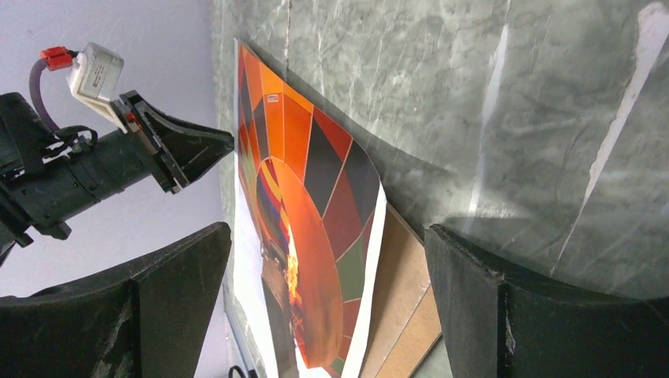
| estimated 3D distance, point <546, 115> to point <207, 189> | 22.6 inches. |
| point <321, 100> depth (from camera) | 8.9 inches. |
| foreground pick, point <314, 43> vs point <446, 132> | Point <446, 132>. |
